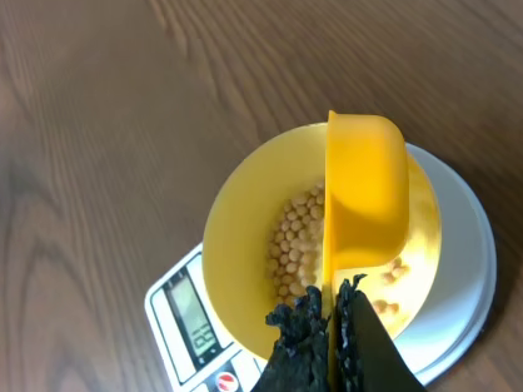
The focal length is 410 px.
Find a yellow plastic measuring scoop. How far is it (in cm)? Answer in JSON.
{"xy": [367, 209], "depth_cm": 14.0}
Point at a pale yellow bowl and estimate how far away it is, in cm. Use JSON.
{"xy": [280, 170], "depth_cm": 23.5}
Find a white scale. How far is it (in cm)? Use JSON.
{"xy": [214, 371], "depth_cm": 24.9}
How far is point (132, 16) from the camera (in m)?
0.47
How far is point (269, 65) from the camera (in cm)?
36.3
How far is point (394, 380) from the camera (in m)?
0.06
